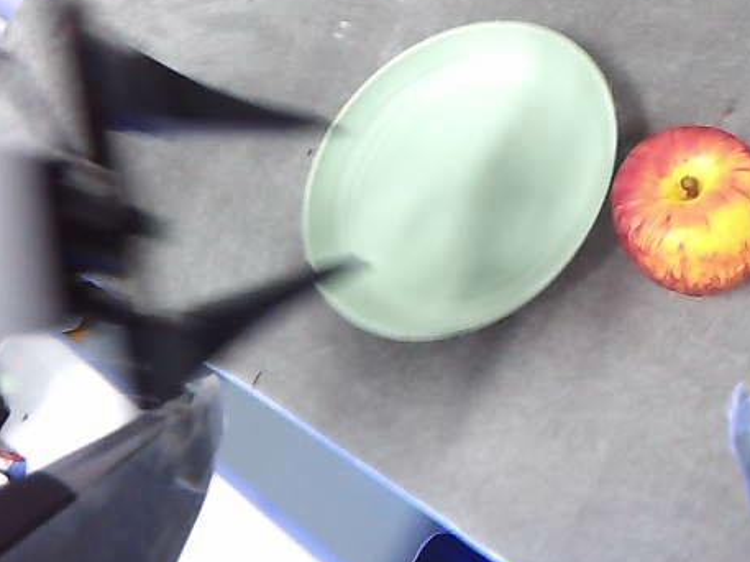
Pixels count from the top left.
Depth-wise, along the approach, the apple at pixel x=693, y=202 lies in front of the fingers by 0.18 m.
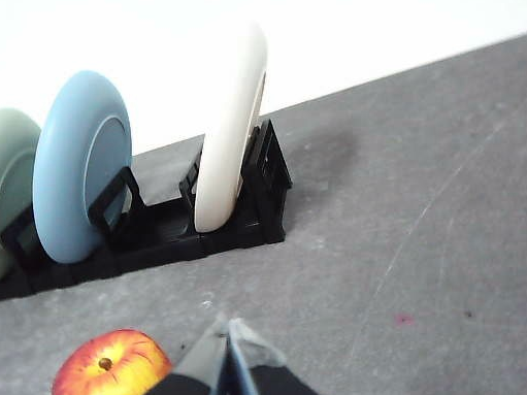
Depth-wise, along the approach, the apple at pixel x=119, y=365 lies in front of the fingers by 0.10 m.
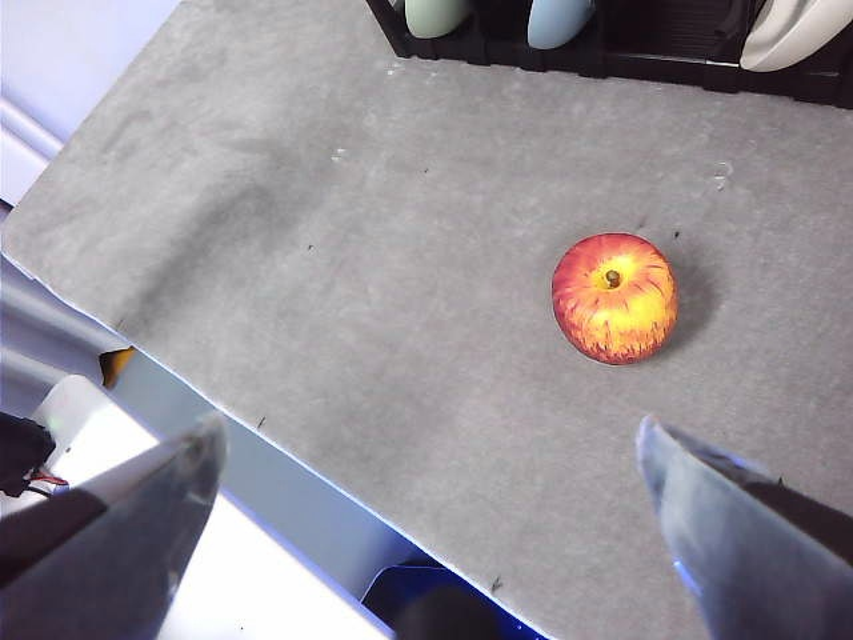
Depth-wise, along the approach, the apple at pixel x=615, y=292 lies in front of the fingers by 0.20 m.
